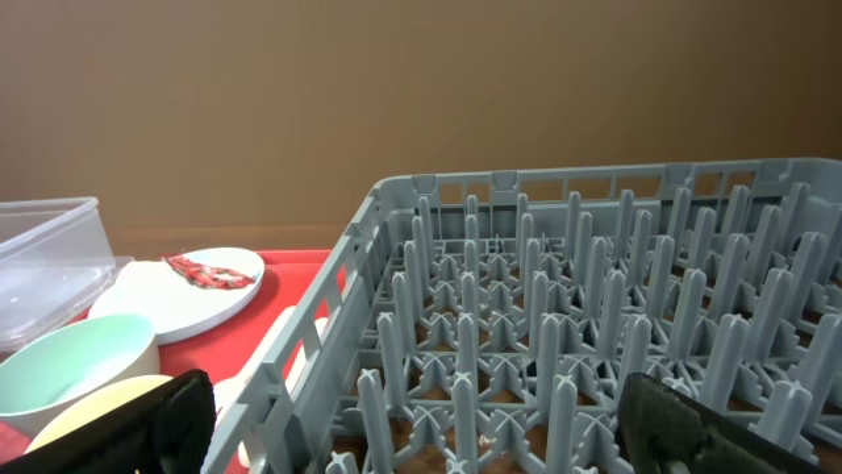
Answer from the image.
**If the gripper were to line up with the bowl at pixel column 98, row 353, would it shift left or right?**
left

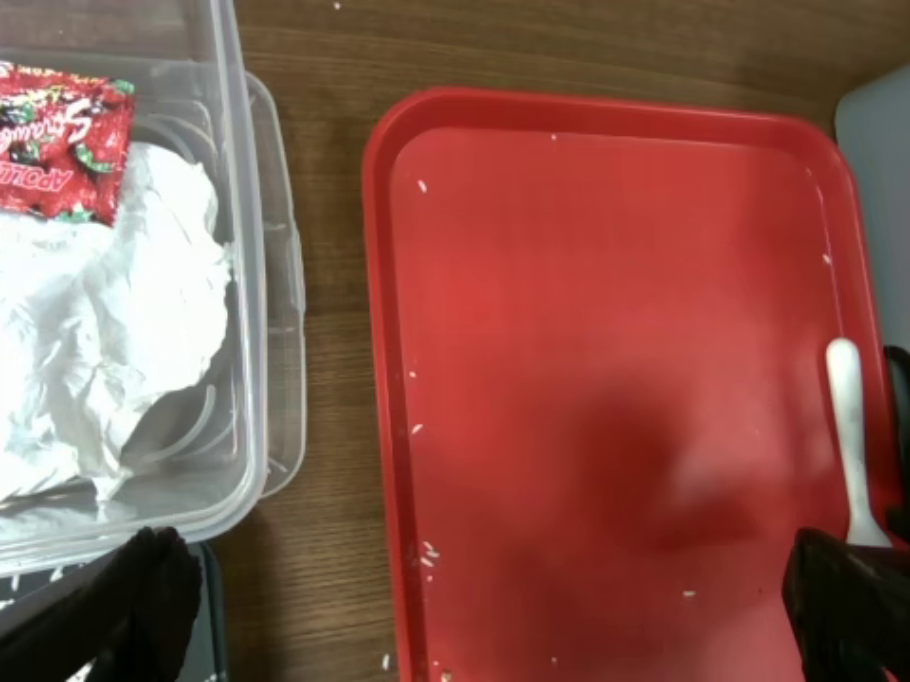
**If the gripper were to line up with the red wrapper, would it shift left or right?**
left

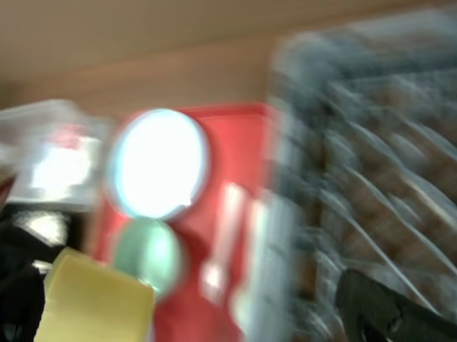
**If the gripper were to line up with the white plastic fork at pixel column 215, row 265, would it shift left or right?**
right

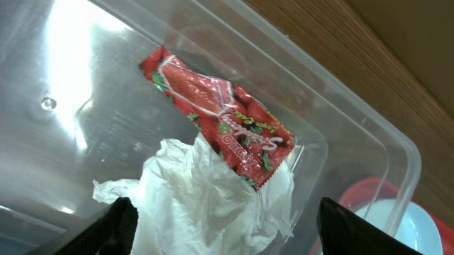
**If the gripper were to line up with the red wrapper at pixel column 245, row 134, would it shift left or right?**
right

